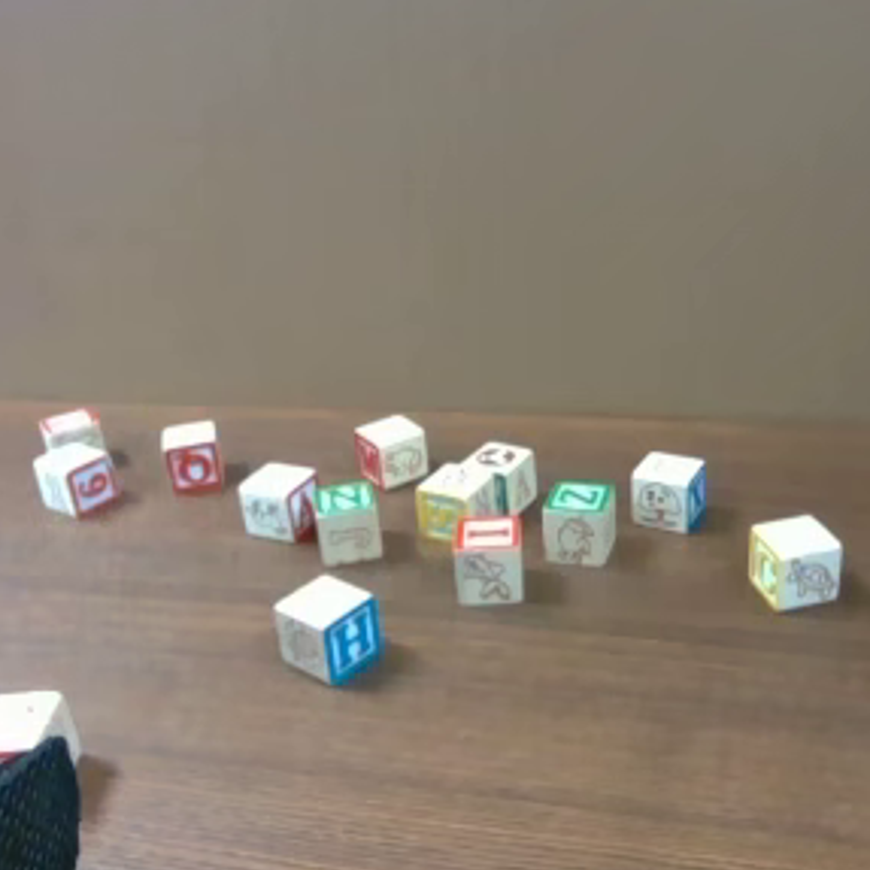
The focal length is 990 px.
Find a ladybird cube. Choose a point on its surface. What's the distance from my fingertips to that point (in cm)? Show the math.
Where the fingertips would meet: at (549, 800), depth ~ 9.5 cm
Ladybird cube: at (577, 513), depth ~ 47.4 cm
Forward = object depth - fingertip depth = 47.4 - 9.5 = 37.9 cm
Right of the fingertips ~ 1.3 cm
Down from the fingertips ~ 0.1 cm
Distance = sqrt(forward**2 + right**2 + down**2) = sqrt(37.9**2 + 1.3**2 + 0.1**2) = 37.9 cm
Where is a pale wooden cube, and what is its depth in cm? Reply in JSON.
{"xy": [19, 716], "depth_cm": 34.7}
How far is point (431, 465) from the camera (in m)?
0.59
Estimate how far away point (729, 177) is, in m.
0.57
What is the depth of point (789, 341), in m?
0.60
